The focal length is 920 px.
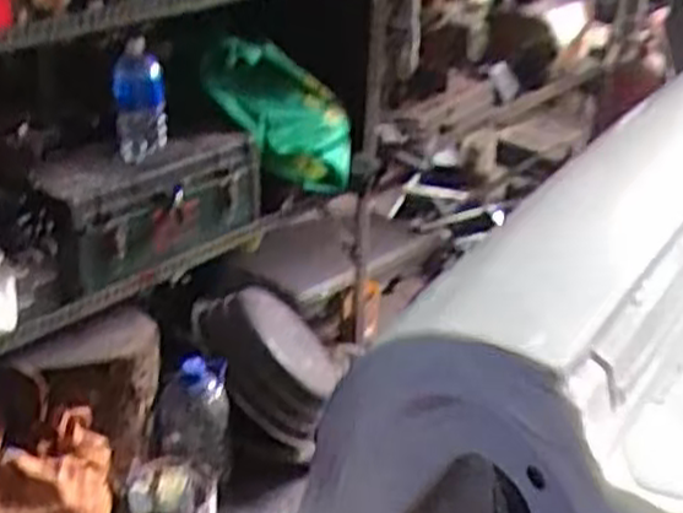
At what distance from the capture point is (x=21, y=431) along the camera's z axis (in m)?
1.533

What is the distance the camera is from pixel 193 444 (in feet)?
5.775

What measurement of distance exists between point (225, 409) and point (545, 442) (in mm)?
1587

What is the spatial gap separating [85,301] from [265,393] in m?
0.477

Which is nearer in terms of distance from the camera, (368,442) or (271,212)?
(368,442)

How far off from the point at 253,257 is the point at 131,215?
2.645 ft

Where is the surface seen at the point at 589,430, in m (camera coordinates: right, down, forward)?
(0.070, 0.049, 0.264)

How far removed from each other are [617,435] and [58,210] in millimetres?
1398

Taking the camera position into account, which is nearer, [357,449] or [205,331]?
[357,449]

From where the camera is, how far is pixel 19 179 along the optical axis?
4.850 feet

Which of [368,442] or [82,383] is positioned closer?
[368,442]

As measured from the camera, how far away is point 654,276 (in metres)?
0.311

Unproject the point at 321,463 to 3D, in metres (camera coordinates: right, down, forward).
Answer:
(-0.010, 0.105, 0.464)

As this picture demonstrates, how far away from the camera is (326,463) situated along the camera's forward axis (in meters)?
0.462

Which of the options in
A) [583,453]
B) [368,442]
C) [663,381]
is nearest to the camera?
[583,453]

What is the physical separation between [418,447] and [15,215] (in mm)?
1239

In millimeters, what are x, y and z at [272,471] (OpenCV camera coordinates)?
(-149, 465, 1979)

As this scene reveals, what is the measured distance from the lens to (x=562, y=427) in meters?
0.267

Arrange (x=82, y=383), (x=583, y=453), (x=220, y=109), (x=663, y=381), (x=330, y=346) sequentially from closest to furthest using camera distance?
1. (x=583, y=453)
2. (x=663, y=381)
3. (x=82, y=383)
4. (x=220, y=109)
5. (x=330, y=346)

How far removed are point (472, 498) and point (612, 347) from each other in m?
0.121

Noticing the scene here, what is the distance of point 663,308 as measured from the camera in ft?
1.026

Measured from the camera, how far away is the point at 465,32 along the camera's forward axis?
222.6 centimetres

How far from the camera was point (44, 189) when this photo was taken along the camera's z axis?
1.563 metres
